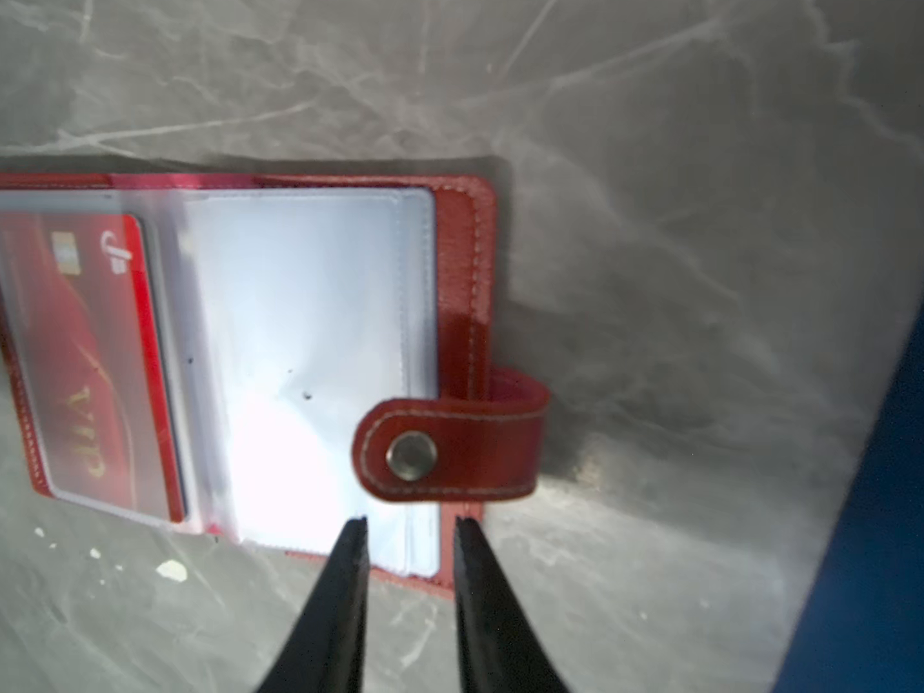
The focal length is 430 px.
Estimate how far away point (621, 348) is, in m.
0.094
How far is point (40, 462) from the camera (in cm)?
14.1
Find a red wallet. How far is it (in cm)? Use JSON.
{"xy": [484, 417], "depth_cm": 8.5}
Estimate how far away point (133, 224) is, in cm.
10.7
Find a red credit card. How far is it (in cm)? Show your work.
Pixel: (71, 261)
Opposite edges: (63, 213), (107, 504)
Size in the image = sqrt((107 - 63)**2 + (504 - 213)**2) = 294 px
Physical size ~ 8.4 cm
Depth = focal length * physical size / size in the image = 430 * 8.4 / 294 = 12.3 cm
